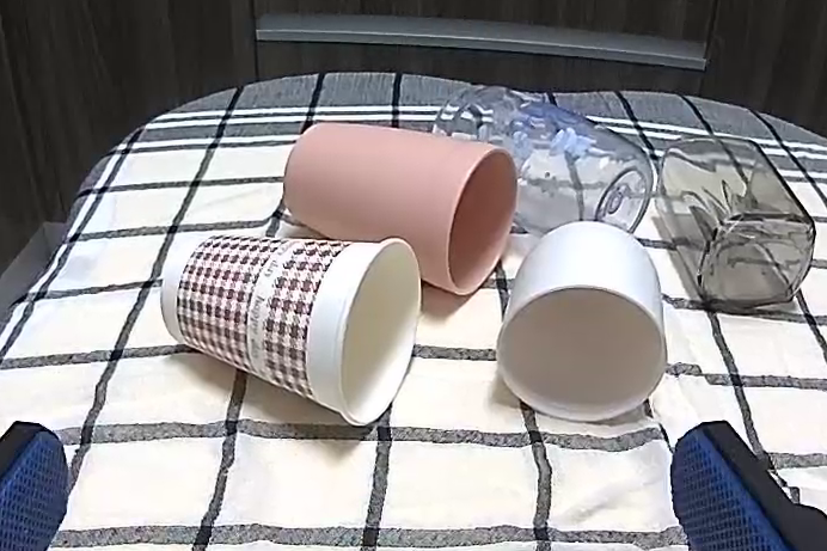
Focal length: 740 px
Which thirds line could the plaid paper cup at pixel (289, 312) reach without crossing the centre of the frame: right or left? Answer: Left.
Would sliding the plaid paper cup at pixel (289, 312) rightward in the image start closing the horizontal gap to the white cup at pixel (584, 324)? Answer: Yes.
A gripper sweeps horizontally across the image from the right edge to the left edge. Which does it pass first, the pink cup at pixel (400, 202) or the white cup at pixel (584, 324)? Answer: The white cup.
